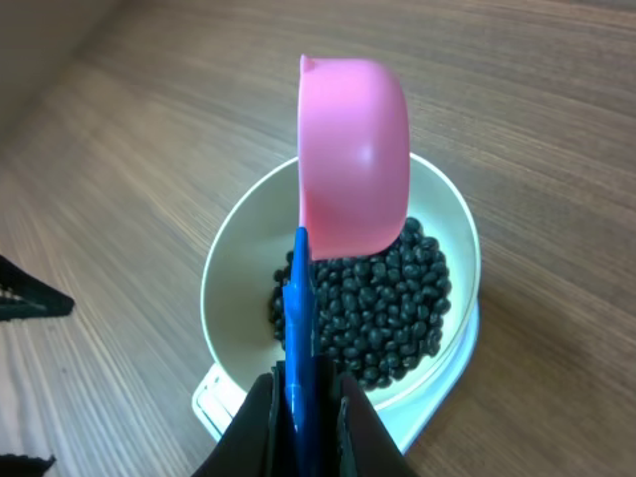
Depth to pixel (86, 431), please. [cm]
Roughly 39.2cm

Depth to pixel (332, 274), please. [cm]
Roughly 29.0cm

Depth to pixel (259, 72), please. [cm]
Roughly 51.5cm

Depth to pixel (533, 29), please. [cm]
Roughly 38.2cm

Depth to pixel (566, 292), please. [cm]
Roughly 28.3cm

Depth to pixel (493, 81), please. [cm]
Roughly 37.6cm

